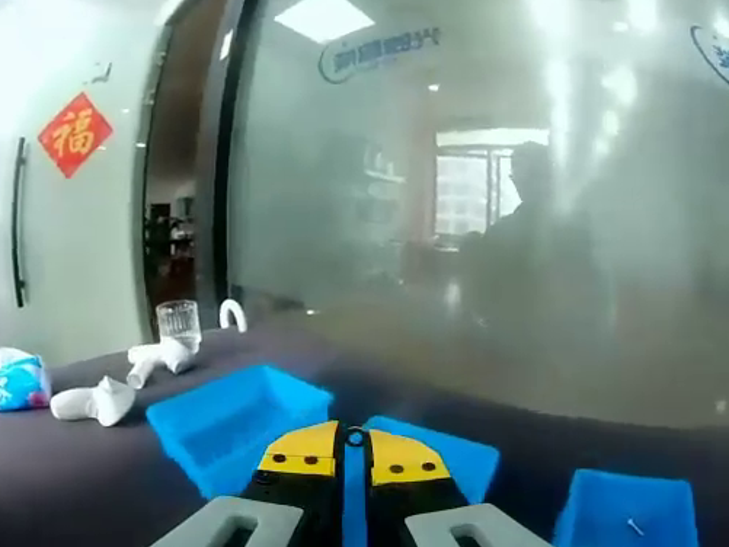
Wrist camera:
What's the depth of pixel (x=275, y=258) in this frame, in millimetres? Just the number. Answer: 604
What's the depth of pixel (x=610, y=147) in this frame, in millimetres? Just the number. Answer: 256
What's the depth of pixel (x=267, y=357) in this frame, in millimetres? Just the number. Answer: 493
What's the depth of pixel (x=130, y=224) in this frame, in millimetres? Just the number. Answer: 1179
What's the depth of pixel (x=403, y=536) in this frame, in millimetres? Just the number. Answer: 45
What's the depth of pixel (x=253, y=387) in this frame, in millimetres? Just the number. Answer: 331
